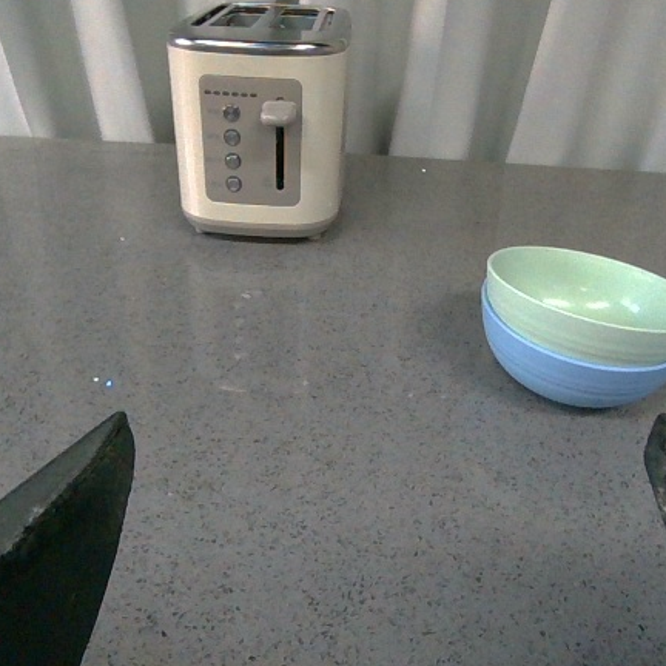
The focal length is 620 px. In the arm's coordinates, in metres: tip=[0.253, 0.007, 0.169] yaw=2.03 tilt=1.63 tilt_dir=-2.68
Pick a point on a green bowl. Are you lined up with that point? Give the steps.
Green bowl: pixel (598, 301)
Spot straight below the gripper: below the picture
Offset right in the picture ≈ 0.192 m
Offset up in the picture ≈ 0.318 m
Picture right, in the arm's axes = (cos(yaw), sin(yaw)) = (cos(2.03), sin(2.03)) = (-0.443, 0.896)
Picture up, in the arm's axes = (-sin(yaw), cos(yaw)) = (-0.896, -0.443)
Move = offset right · picture right + offset up · picture up = 0.192 · (-0.443, 0.896) + 0.318 · (-0.896, -0.443) = (-0.370, 0.031) m
Goal = tip + move = (0.253, 0.007) + (-0.370, 0.031) = (-0.117, 0.038) m
Distance to move = √((-0.370)² + 0.031²) = 0.371 m
Lined up (within 0.02 m)? 0.371 ≥ 0.02, so no
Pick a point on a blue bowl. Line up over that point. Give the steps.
Blue bowl: pixel (561, 378)
Spot straight below the gripper: below the picture
Offset right in the picture ≈ 0.135 m
Offset up in the picture ≈ 0.225 m
Picture right, in the arm's axes = (cos(yaw), sin(yaw)) = (cos(2.03), sin(2.03)) = (-0.443, 0.896)
Picture up, in the arm's axes = (-sin(yaw), cos(yaw)) = (-0.896, -0.443)
Move = offset right · picture right + offset up · picture up = 0.135 · (-0.443, 0.896) + 0.225 · (-0.896, -0.443) = (-0.261, 0.021) m
Goal = tip + move = (0.253, 0.007) + (-0.261, 0.021) = (-0.008, 0.028) m
Distance to move = √((-0.261)² + 0.021²) = 0.262 m
Already lined up (within 0.02 m)? 0.262 ≥ 0.02, so no
